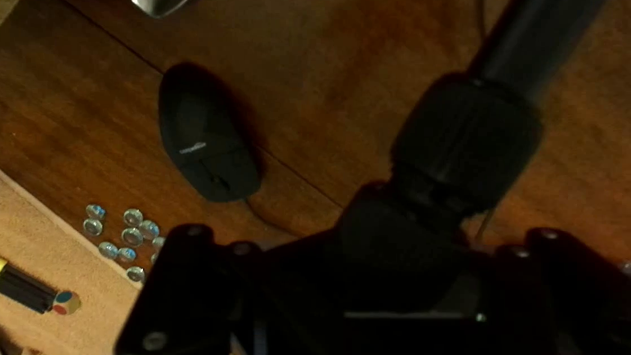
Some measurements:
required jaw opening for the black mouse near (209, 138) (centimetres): 5.7
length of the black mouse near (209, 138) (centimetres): 10.7
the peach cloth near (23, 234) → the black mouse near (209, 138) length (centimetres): 27.0
